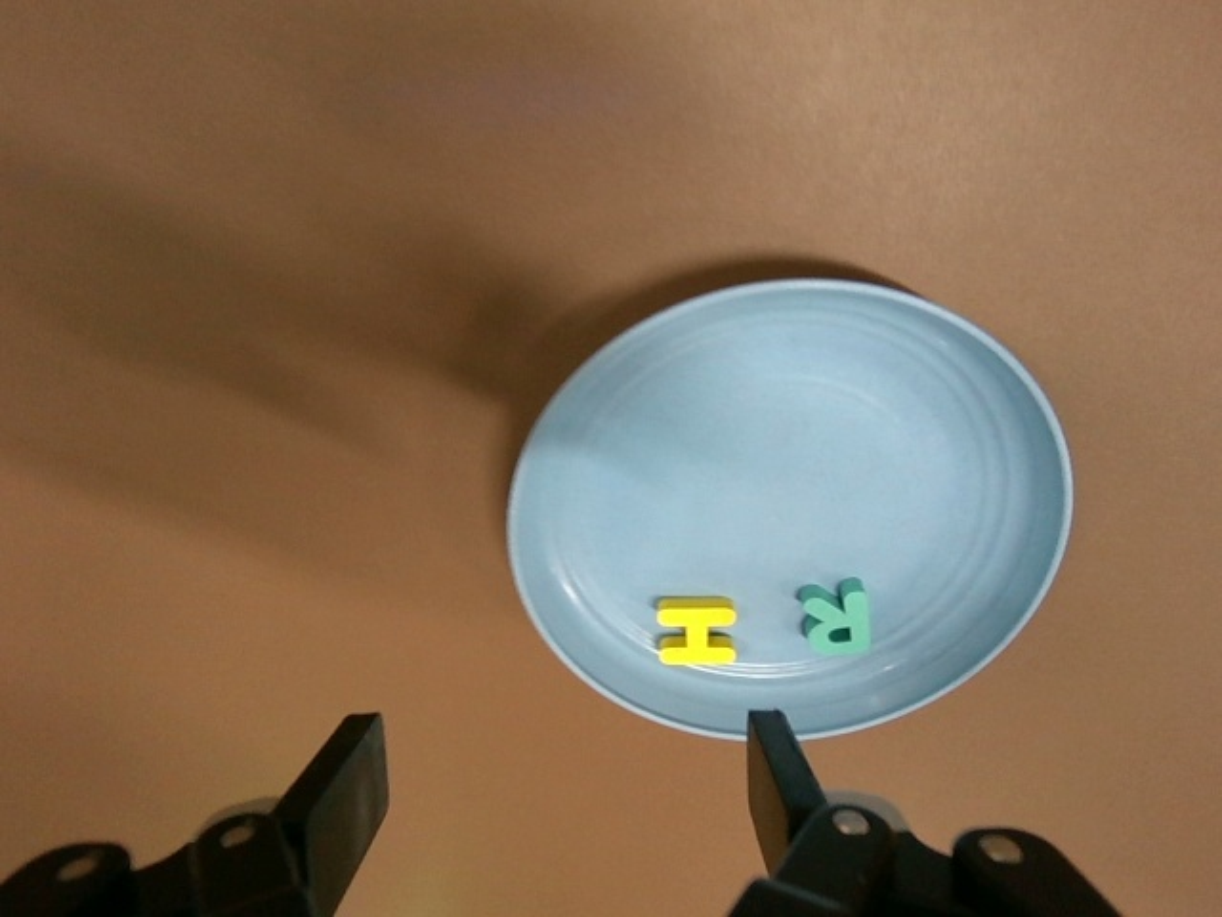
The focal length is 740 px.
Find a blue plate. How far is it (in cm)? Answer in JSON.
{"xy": [631, 447], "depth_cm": 26.6}
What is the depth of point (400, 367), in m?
0.261
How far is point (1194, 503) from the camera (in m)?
0.272
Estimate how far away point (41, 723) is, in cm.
36.4
